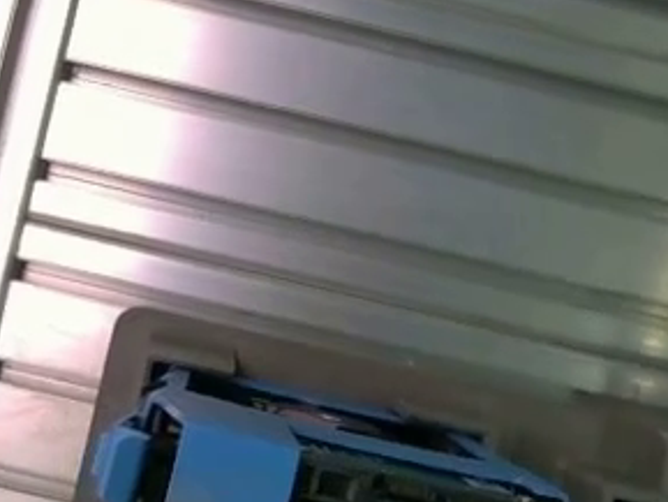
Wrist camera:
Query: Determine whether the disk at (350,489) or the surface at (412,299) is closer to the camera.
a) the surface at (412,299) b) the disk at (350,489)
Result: b
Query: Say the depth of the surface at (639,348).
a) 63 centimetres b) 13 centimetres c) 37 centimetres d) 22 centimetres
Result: c
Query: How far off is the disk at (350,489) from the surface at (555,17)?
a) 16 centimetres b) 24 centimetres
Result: b
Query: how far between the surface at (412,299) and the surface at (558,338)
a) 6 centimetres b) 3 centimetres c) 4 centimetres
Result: a
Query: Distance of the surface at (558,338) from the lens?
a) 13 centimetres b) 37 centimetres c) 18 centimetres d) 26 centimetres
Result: b
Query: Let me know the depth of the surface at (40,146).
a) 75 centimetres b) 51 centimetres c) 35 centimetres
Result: c
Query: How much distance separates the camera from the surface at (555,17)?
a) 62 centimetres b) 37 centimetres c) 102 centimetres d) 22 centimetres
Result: b
